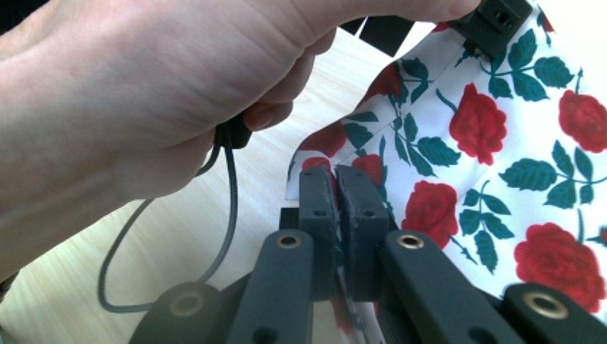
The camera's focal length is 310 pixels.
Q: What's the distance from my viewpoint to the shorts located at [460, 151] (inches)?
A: About 6.4 inches.
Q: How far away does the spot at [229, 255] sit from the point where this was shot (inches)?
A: About 7.4 inches.
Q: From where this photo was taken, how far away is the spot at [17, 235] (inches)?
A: About 3.2 inches.
